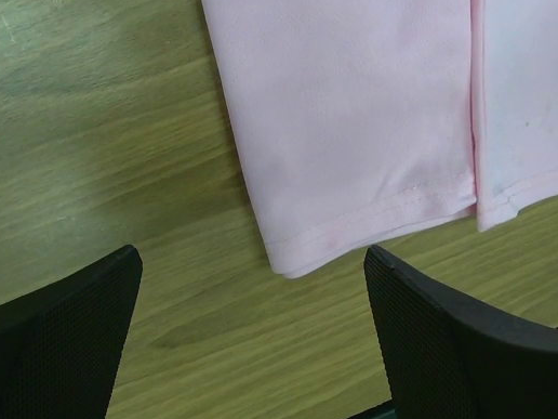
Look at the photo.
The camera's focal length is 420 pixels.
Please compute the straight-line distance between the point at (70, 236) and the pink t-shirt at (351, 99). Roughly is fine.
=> about 5 inches
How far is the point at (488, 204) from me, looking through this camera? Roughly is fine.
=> about 8 inches
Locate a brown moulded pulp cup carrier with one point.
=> not in this picture
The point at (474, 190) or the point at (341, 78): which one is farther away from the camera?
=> the point at (474, 190)
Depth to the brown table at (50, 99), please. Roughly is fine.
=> about 6 inches
